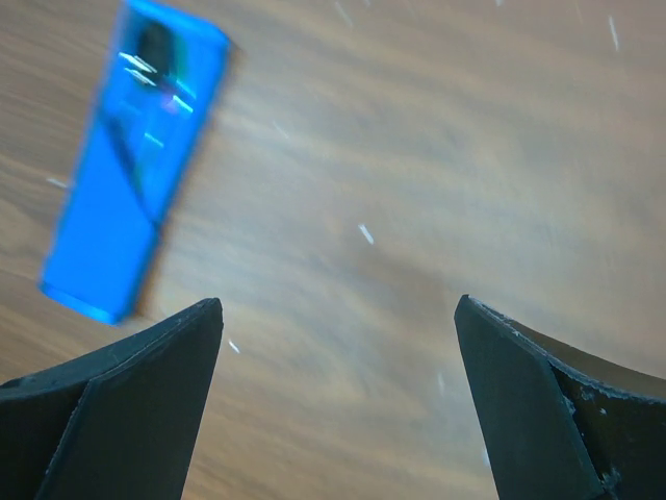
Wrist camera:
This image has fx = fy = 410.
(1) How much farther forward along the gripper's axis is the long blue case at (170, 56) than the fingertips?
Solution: The long blue case is 23.1 centimeters ahead.
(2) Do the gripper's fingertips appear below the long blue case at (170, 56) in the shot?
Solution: Yes.
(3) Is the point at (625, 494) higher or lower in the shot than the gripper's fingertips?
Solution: The point at (625, 494) is lower in the shot.
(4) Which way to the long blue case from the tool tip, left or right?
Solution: Easy: left.
